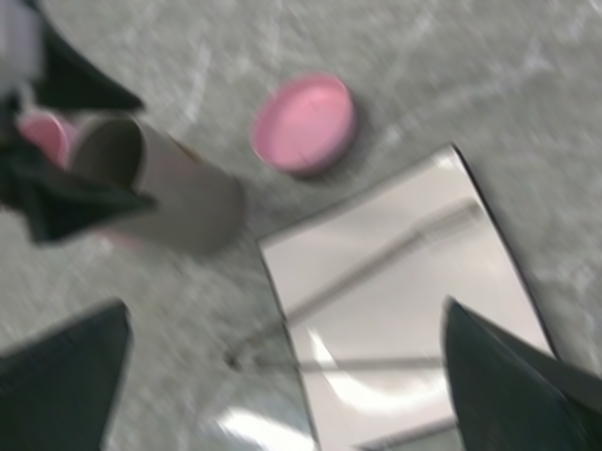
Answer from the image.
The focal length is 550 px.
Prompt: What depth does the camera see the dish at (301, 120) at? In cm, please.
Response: about 58.9 cm

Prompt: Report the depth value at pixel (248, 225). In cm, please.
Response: about 59.3 cm

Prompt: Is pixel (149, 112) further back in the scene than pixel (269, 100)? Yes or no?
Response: yes

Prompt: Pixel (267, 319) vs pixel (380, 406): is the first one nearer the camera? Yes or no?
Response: no

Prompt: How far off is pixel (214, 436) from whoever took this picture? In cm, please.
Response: about 54.8 cm

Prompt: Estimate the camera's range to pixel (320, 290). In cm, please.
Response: about 51.7 cm

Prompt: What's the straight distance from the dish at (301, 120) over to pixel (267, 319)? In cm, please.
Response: about 21.2 cm

